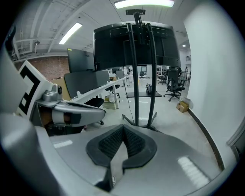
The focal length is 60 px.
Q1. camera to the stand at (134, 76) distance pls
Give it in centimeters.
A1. Approx. 56.9 centimeters.

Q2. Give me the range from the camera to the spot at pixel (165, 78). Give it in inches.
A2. Approx. 146.2 inches.

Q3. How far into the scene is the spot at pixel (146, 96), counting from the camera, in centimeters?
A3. Approx. 67.2 centimeters.

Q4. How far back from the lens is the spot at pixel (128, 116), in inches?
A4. Approx. 48.4 inches.

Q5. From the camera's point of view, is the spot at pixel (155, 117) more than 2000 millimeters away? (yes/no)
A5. No.

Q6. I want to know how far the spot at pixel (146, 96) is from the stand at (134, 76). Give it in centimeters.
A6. Approx. 27.6 centimeters.

